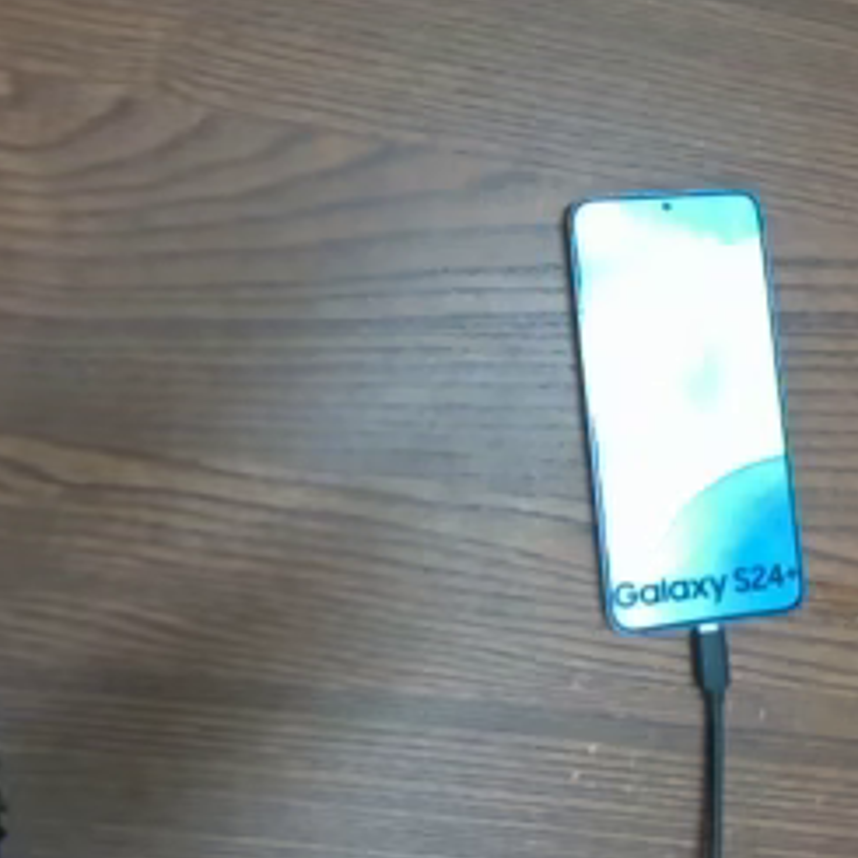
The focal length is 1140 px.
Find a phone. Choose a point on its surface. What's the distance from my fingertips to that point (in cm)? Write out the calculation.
Where the fingertips would meet: at (526, 720), depth ≈ 9.5 cm
Phone: at (663, 246), depth ≈ 42.1 cm
Ahead = object depth - fingertip depth = 42.1 - 9.5 = 32.6 cm
Right of the fingertips ≈ 4.7 cm
Down from the fingertips ≈ -6.0 cm
Total distance = √(ahead² + right² + down²) = √(32.6² + 4.7² + (-6.0)²) = 33.5 cm
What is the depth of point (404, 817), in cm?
38.8
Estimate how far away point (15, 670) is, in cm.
36.8
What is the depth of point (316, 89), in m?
0.41
